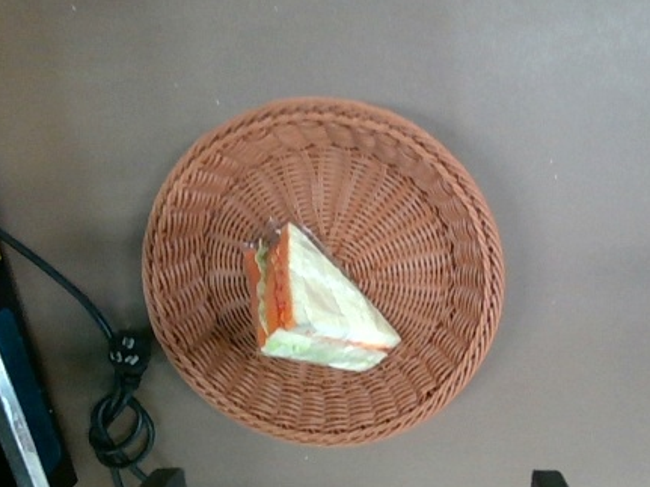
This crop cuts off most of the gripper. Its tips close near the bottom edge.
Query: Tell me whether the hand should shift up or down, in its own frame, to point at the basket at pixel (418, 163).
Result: up
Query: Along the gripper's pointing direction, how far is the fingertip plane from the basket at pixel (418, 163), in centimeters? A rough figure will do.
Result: 33
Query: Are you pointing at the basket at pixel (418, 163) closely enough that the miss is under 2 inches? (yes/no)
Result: No.
